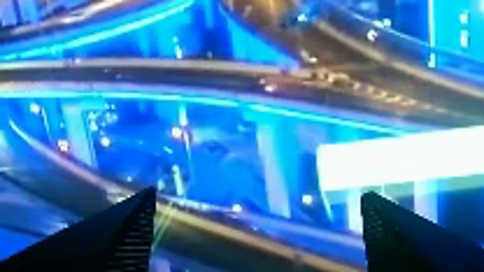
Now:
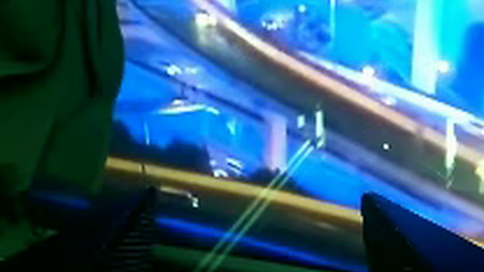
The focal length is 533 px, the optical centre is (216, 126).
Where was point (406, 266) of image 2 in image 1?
on the gripper
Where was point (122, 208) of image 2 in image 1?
on the gripper
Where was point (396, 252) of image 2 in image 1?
on the gripper
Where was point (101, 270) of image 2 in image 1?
on the gripper
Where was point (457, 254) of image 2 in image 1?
on the gripper
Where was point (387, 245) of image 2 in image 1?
on the gripper
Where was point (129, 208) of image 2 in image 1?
on the gripper
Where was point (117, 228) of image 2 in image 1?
on the gripper
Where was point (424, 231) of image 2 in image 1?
on the gripper
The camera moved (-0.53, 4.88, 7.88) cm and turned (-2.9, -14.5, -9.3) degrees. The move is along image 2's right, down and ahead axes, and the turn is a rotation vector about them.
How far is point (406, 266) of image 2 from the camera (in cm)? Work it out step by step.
In image 1: it moves with the camera, so can't triangulate
Depth by eye ≈ 13.4 cm
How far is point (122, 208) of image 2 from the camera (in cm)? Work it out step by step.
In image 1: it moves with the camera, so can't triangulate
Depth by eye ≈ 14.8 cm
